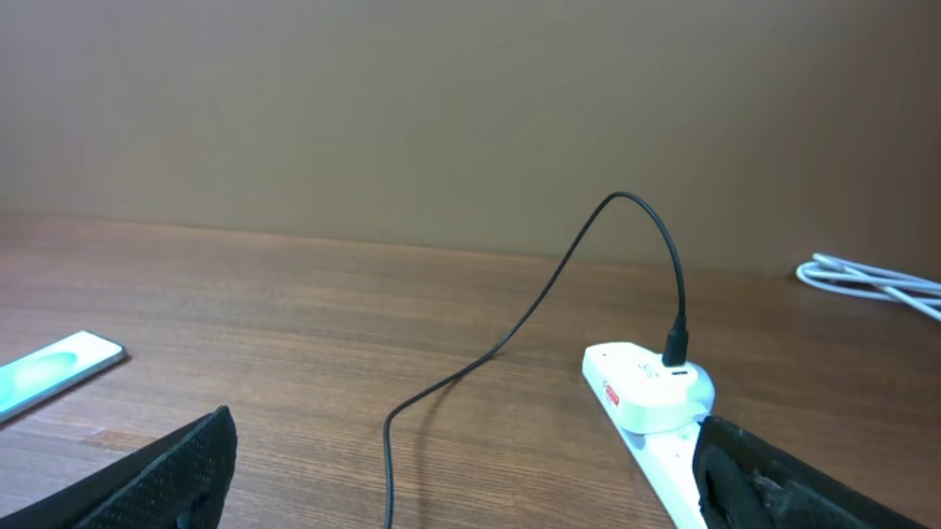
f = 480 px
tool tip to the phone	18 inches
